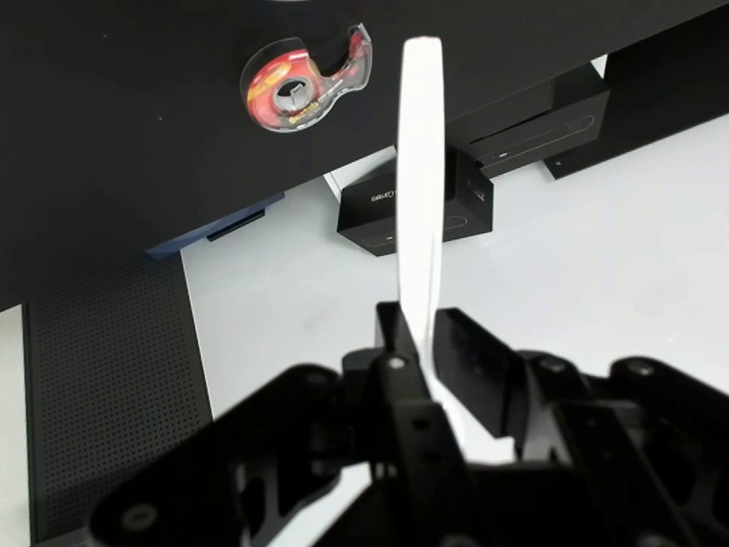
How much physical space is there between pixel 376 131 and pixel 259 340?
54.9 cm

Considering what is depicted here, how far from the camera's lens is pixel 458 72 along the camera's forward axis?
17.17 inches

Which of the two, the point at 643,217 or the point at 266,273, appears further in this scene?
the point at 266,273

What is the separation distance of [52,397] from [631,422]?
1.022 metres

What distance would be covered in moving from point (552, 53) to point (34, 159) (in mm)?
396

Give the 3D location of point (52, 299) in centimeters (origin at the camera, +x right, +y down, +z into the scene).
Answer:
(-58.3, 4.9, 100.2)

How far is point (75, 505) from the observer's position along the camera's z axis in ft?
2.799

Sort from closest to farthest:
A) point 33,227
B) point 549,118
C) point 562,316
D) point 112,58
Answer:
point 112,58 → point 33,227 → point 549,118 → point 562,316

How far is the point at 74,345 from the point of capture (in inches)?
37.77

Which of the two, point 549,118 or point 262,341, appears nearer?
point 549,118

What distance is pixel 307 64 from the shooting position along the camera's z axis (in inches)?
14.12

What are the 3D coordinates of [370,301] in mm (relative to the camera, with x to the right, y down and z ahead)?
(8, 45, 912)

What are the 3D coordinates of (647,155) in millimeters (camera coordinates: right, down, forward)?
(432, -181, 888)

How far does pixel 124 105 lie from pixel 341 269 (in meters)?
0.598

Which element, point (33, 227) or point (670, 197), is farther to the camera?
point (670, 197)

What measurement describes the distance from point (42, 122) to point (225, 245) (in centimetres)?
65.2

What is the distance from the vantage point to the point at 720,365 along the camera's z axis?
771mm

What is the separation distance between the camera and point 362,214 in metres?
0.824

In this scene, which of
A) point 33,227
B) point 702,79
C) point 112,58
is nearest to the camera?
point 112,58

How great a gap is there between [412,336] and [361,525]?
6.8cm

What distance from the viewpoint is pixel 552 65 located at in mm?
465

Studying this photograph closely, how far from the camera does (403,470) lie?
0.087 meters

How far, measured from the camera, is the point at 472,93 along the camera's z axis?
462 millimetres
